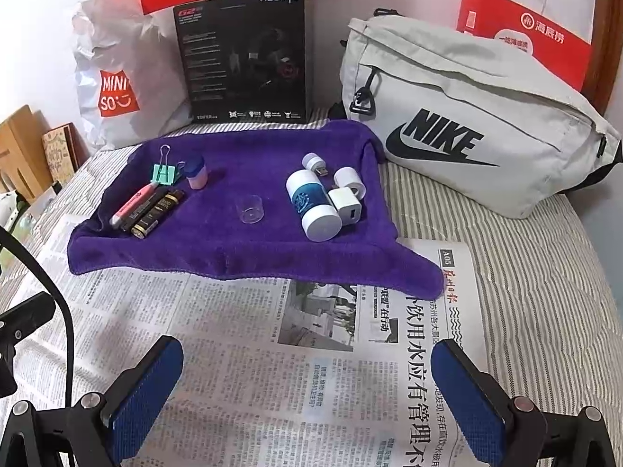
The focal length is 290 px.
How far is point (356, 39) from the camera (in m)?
0.300
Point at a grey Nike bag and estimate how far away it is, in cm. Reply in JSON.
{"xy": [463, 109], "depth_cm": 26.9}
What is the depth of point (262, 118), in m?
0.455
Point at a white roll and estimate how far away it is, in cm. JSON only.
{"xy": [345, 177], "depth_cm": 30.5}
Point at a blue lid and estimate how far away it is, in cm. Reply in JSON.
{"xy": [192, 165], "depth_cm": 32.0}
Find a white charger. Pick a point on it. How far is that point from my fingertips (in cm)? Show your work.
Where the fingertips would meet: at (310, 335), depth ≈ 12.9 cm
White charger: at (345, 201), depth ≈ 28.0 cm
Ahead = object depth − fingertip depth = 28.0 − 12.9 = 15.1 cm
Right of the fingertips ≈ 3.5 cm
Down from the fingertips ≈ -8.9 cm
Distance = √(ahead² + right² + down²) = √(15.1² + 3.5² + (-8.9)²) = 17.9 cm
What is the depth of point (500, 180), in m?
0.283
